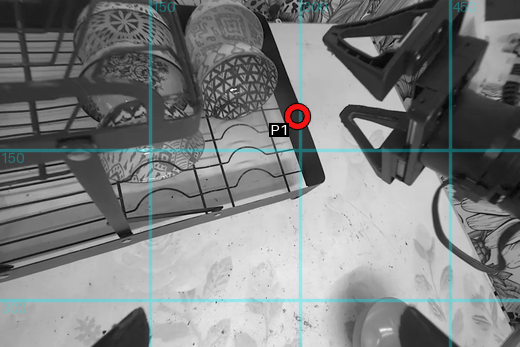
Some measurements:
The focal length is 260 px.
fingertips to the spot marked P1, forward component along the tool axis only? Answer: About 32.5 centimetres.
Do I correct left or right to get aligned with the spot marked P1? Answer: Right, no doubt.
